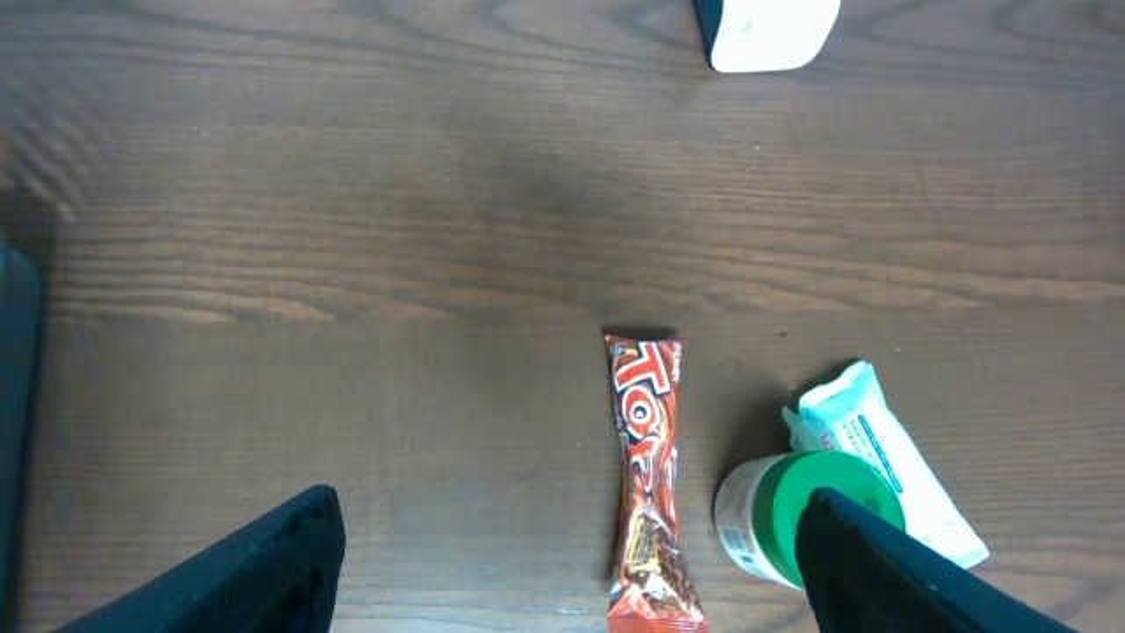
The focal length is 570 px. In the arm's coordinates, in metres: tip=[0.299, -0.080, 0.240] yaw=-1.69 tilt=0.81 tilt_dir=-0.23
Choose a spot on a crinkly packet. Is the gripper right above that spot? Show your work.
Crinkly packet: at (654, 603)
Where the gripper would land: (515, 520)
Offset right in the image ≈ 0.071 m
Offset up in the image ≈ -0.040 m
Image right, in the arm's axes = (cos(yaw), sin(yaw)) = (cos(-1.69), sin(-1.69)) = (-0.119, -0.993)
Image up, in the arm's axes = (-sin(yaw), cos(yaw)) = (0.993, -0.119)
Move = offset right · image right + offset up · image up = 0.071 · (-0.119, -0.993) + (-0.040) · (0.993, -0.119) = (-0.048, -0.066) m
Goal = tip + move = (0.299, -0.080) + (-0.048, -0.066) = (0.251, -0.146) m
Distance to move = √((-0.048)² + (-0.066)²) = 0.082 m
Lined up (within 0.02 m)? 0.082 ≥ 0.02, so no
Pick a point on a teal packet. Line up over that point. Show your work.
Teal packet: at (841, 421)
Where the gripper would land: (515, 520)
Offset right in the image ≈ 0.189 m
Offset up in the image ≈ 0.057 m
Image right, in the arm's axes = (cos(yaw), sin(yaw)) = (cos(-1.69), sin(-1.69)) = (-0.119, -0.993)
Image up, in the arm's axes = (-sin(yaw), cos(yaw)) = (0.993, -0.119)
Move = offset right · image right + offset up · image up = 0.189 · (-0.119, -0.993) + 0.057 · (0.993, -0.119) = (0.034, -0.194) m
Goal = tip + move = (0.299, -0.080) + (0.034, -0.194) = (0.333, -0.274) m
Distance to move = √(0.034² + (-0.194)²) = 0.197 m
Lined up to begin with (within 0.02 m)? 0.197 ≥ 0.02, so no
